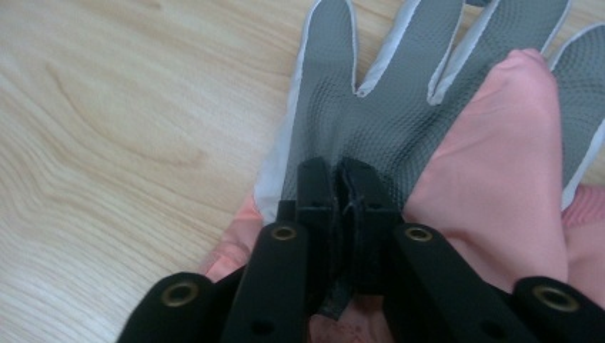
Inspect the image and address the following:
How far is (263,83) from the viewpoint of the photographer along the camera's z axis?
0.477ft

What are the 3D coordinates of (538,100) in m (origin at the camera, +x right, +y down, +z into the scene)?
(0.079, -0.024, 0.102)

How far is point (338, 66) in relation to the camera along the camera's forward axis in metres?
0.13

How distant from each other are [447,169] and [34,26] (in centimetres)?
21.0

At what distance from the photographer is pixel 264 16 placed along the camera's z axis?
160 millimetres

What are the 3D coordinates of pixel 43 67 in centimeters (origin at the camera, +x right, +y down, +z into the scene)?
(-12.7, -5.1, 15.1)

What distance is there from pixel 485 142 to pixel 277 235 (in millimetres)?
78

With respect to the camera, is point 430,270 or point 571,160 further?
point 571,160

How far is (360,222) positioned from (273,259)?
0.081 feet

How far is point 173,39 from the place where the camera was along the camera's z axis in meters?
0.16

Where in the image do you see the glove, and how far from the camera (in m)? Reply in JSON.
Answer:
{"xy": [370, 107], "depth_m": 0.121}

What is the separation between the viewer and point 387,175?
0.356 ft

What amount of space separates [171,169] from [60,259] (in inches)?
2.11

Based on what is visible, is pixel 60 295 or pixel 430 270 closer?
pixel 430 270

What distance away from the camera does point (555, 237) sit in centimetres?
8.6

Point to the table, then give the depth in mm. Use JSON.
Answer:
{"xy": [120, 135], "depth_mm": 138}

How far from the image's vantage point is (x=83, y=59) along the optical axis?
0.15m

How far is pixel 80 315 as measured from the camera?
112 mm

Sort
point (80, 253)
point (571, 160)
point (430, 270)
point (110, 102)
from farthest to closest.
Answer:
point (110, 102), point (80, 253), point (571, 160), point (430, 270)
